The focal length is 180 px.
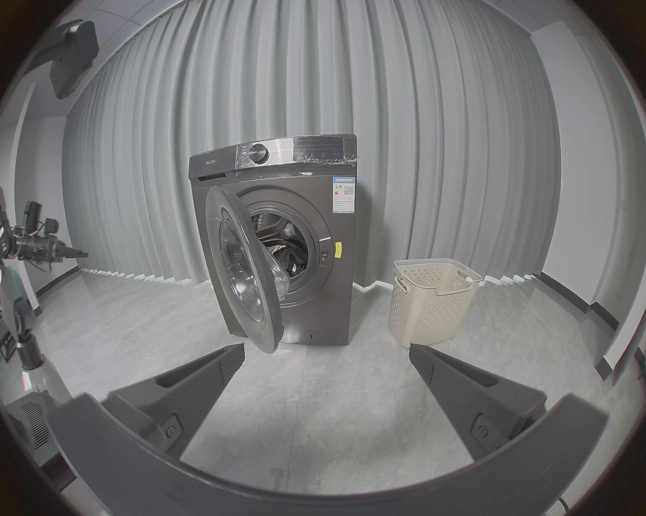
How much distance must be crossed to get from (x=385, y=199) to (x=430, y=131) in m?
0.529

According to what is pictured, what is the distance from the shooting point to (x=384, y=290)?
120.3 cm

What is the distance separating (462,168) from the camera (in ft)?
2.857

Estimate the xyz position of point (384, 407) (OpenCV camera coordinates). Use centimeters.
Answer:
(21.6, 52.6, 48.1)

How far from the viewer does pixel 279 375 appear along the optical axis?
61.9 centimetres

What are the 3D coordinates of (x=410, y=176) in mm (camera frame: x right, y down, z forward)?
(535, -495, 947)

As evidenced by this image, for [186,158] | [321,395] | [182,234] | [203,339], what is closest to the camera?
[321,395]

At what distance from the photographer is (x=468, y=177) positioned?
911 mm

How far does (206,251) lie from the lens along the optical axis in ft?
2.015

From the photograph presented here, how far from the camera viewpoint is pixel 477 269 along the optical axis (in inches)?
44.93

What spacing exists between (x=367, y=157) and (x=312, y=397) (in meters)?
1.195

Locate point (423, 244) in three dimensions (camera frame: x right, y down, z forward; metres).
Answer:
(0.685, -0.092, 1.106)

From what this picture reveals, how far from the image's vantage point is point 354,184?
493 mm

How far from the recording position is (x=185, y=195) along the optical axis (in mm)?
1035

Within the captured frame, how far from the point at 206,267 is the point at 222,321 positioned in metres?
0.568

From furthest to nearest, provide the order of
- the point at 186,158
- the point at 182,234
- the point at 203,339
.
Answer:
1. the point at 182,234
2. the point at 186,158
3. the point at 203,339

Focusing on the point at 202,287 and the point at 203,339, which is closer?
the point at 203,339

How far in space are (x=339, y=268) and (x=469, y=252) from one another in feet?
3.797

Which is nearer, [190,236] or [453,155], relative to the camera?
[453,155]

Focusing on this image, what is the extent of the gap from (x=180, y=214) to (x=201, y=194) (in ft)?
2.633

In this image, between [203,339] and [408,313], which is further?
[203,339]

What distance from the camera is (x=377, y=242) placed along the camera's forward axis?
1.120 m

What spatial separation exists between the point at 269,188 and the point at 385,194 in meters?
0.788
